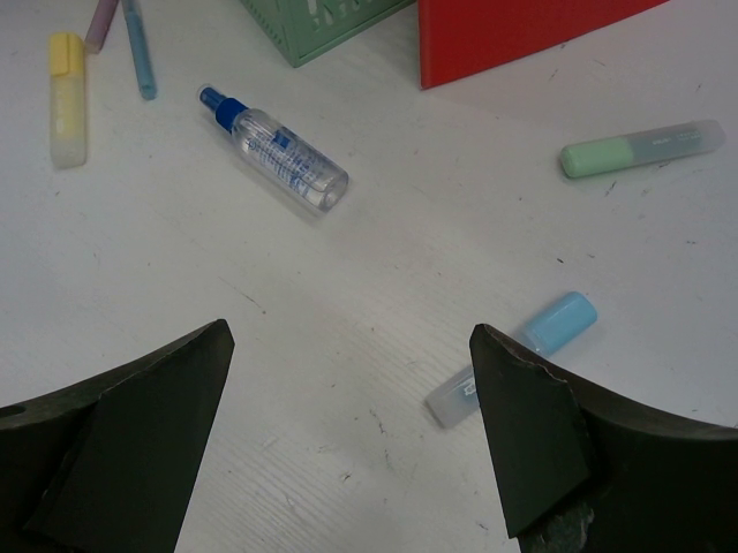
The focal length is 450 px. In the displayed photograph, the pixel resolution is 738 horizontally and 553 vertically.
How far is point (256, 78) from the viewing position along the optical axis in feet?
1.17

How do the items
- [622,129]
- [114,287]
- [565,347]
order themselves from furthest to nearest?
[622,129]
[114,287]
[565,347]

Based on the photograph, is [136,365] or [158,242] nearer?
[136,365]

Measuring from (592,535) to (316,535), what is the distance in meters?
0.22

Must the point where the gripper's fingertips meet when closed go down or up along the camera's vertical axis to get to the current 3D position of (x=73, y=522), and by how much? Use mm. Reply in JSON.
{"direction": "down", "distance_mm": 22}

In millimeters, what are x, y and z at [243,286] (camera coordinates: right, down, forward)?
(-85, 2, 305)

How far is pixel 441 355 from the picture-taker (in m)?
0.29

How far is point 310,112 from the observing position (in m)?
0.34

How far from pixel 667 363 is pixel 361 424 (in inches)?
7.72

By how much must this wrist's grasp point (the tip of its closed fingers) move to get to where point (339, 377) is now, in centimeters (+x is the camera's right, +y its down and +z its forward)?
(-1.2, 4.3, 13.6)

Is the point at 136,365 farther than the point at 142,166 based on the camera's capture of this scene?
No

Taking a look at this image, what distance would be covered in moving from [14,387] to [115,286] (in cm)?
8.8

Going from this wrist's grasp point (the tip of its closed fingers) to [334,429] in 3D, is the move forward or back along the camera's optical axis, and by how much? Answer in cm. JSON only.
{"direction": "forward", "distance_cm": 12.6}

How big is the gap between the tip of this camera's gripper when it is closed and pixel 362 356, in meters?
0.14

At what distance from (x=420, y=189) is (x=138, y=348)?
21.9 centimetres

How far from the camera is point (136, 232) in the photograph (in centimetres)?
31.9

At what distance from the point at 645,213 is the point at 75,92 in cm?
43.2

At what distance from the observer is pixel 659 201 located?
12.41 inches

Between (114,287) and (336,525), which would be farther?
(114,287)

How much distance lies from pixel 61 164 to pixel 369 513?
1.087 feet

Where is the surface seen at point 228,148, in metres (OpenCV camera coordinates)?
(-0.105, -0.102, 0.337)

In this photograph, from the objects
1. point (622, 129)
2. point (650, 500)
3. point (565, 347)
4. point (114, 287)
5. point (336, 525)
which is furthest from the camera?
point (622, 129)

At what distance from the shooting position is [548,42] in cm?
34.8

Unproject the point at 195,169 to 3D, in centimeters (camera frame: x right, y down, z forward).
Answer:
(-12.8, -8.4, 33.2)

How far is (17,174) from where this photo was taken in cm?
33.5

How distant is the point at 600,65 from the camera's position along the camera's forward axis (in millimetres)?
351

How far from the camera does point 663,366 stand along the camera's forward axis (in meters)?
0.28
